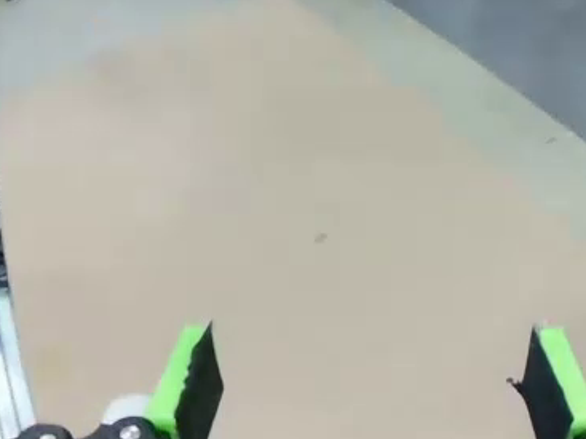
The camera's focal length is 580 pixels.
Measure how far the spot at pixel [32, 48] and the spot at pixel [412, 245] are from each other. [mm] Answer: Roughly 2862 mm
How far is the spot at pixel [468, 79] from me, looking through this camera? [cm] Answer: Roughly 220.4 cm
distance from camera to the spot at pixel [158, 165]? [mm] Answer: Roughly 743 mm
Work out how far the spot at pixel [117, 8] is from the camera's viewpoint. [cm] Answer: Roughly 298.6 cm
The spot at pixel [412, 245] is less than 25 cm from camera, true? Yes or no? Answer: No
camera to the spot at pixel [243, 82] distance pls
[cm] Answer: Roughly 84.3 cm
